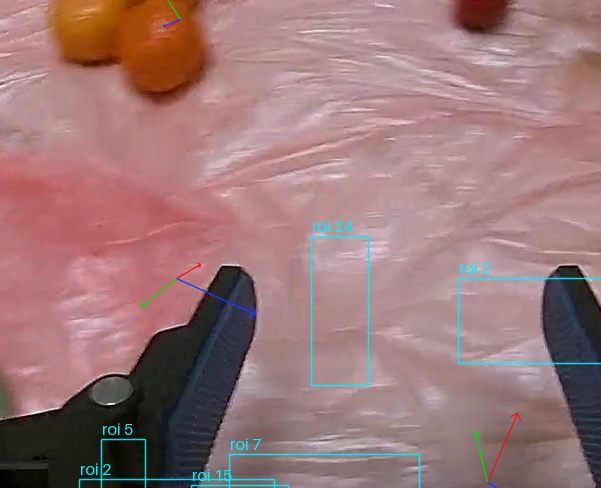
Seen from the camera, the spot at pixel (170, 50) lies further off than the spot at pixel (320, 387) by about 6 centimeters.
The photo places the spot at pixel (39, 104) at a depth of 25 centimeters.
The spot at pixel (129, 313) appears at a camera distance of 20 centimeters.
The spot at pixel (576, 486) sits 16 centimeters from the camera.
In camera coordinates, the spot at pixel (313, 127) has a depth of 24 centimeters.
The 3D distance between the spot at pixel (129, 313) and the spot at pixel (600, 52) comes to 26 centimeters.
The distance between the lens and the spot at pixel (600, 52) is 26 centimeters.
